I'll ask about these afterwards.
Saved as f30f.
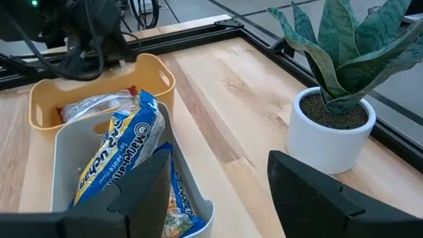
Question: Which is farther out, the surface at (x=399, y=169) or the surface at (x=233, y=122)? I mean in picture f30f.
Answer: surface at (x=233, y=122)

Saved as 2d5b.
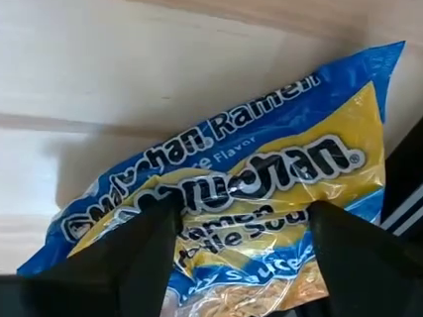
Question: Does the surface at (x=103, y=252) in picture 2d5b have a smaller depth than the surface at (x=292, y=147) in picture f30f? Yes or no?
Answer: Yes

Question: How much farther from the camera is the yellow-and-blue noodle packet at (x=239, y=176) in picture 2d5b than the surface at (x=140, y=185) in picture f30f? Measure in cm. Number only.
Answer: 3.0

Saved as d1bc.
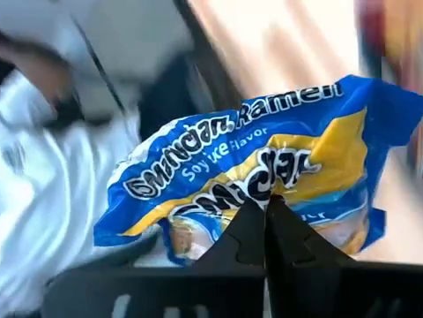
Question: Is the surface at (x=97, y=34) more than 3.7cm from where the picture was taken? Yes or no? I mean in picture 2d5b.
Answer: Yes

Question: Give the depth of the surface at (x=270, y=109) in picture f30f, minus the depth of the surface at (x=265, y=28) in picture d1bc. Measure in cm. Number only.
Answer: 20.2

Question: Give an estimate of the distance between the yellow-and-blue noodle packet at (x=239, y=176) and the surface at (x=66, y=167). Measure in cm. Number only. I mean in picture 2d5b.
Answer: 6.6

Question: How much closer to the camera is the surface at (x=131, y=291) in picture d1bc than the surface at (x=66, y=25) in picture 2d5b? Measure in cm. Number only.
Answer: 4.8

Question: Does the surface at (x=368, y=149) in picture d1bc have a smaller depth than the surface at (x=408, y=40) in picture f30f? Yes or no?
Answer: Yes

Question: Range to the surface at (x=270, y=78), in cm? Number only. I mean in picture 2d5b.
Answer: 10.5

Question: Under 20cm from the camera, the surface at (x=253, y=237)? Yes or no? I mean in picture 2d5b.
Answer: Yes

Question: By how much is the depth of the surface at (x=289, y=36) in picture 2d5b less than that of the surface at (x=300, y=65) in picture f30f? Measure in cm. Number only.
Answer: 46.3

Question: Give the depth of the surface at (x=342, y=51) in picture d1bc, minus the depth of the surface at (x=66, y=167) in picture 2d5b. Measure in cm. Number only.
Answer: 10.4

